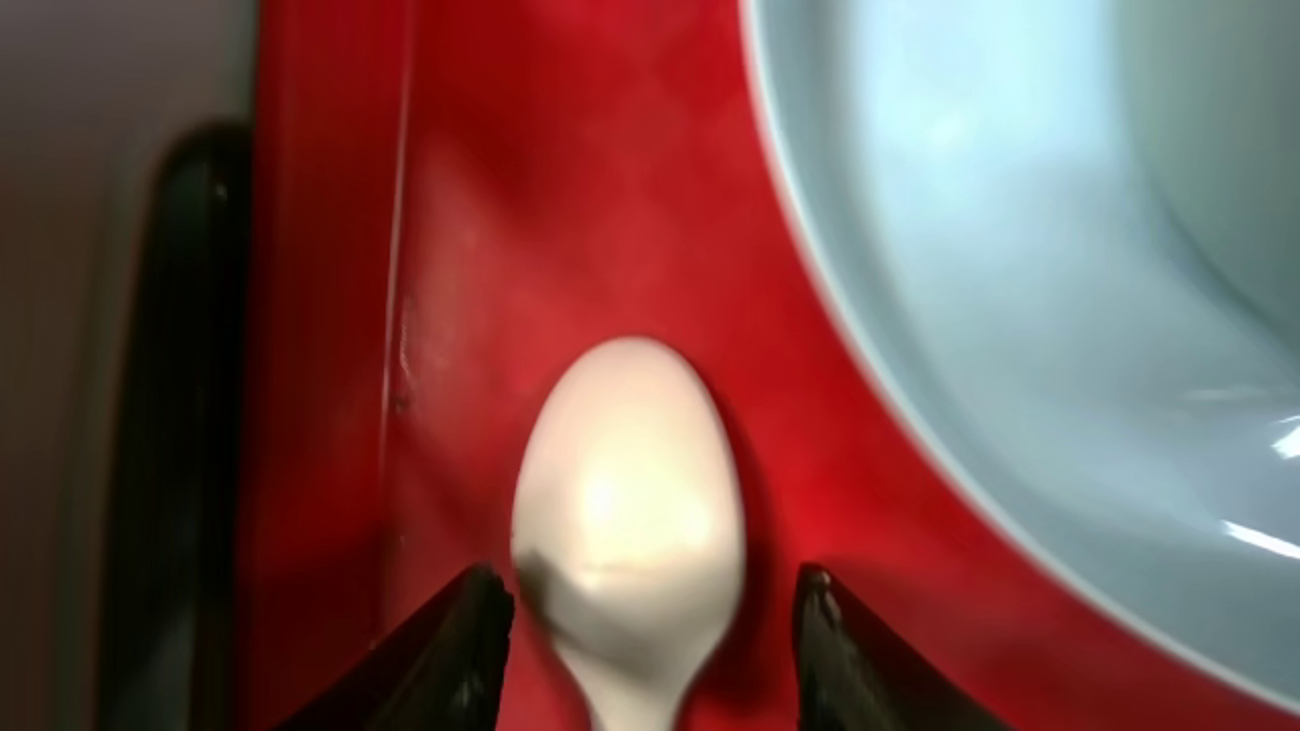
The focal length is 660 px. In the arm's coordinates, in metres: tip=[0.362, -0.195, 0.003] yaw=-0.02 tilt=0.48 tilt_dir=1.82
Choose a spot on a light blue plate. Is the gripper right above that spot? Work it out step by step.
Light blue plate: pixel (1018, 305)
Where the gripper would land: (643, 599)
Gap right in the picture ≈ 0.050 m
Gap up in the picture ≈ 0.042 m
Picture right, in the arm's axes = (cos(yaw), sin(yaw)) = (cos(-0.02), sin(-0.02)) = (1.000, -0.020)
Picture up, in the arm's axes = (-sin(yaw), cos(yaw)) = (0.020, 1.000)
Move = gap right × picture right + gap up × picture up = 0.050 × (1.000, -0.020) + 0.042 × (0.020, 1.000) = (0.051, 0.041) m
New position = tip + move = (0.362, -0.195) + (0.051, 0.041) = (0.413, -0.154) m
Distance to move = √(0.051² + 0.041²) = 0.065 m
Lined up (within 0.02 m)? 0.065 ≥ 0.02, so no
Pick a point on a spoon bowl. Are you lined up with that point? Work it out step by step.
Spoon bowl: pixel (624, 488)
Where the gripper would land: (643, 599)
Gap right in the picture ≈ -0.002 m
Gap up in the picture ≈ 0.016 m
Picture right, in the arm's axes = (cos(yaw), sin(yaw)) = (cos(-0.02), sin(-0.02)) = (1.000, -0.020)
Picture up, in the arm's axes = (-sin(yaw), cos(yaw)) = (0.020, 1.000)
Move = gap right × picture right + gap up × picture up = -0.002 × (1.000, -0.020) + 0.016 × (0.020, 1.000) = (-0.002, 0.016) m
New position = tip + move = (0.362, -0.195) + (-0.002, 0.016) = (0.360, -0.179) m
Distance to move = √((-0.002)² + 0.016²) = 0.016 m
Lined up (within 0.02 m)? 0.016 < 0.02, so yes
